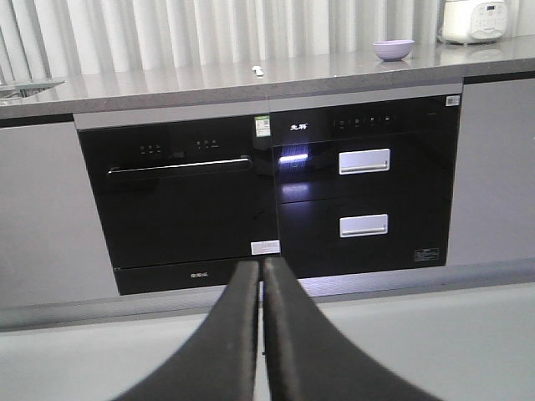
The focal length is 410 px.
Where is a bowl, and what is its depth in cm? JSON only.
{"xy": [390, 50], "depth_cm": 136.9}
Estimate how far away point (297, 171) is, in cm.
135.0
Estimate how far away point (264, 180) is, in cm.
135.3
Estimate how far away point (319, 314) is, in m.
0.085
